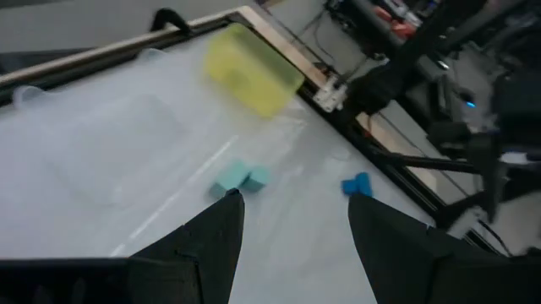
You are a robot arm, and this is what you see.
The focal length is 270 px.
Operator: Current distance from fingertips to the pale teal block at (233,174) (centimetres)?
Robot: 30.6 centimeters
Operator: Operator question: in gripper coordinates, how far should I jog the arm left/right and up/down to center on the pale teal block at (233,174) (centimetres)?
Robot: left 7.0 centimeters; down 11.2 centimeters
